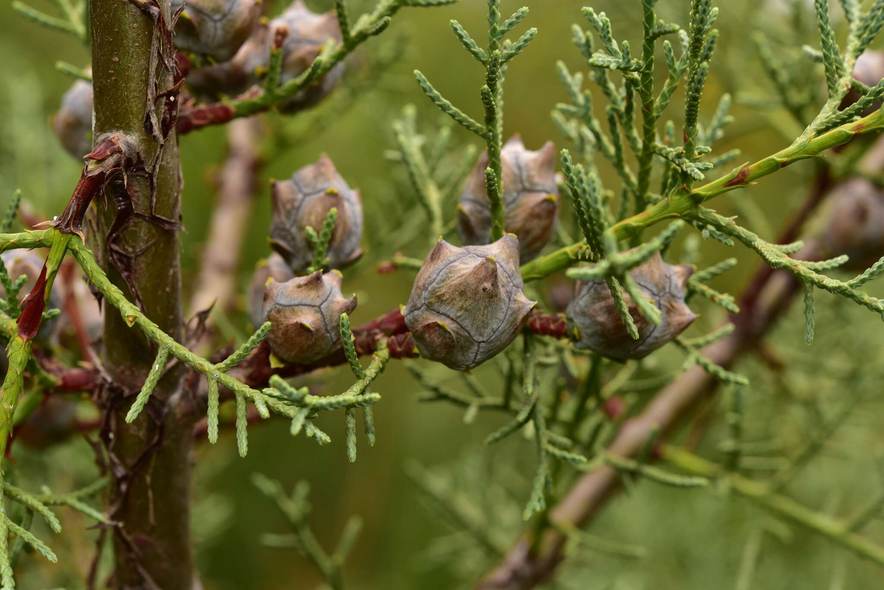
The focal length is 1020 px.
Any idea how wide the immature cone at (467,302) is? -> 2.2 centimeters
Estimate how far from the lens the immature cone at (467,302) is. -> 14.9 centimeters
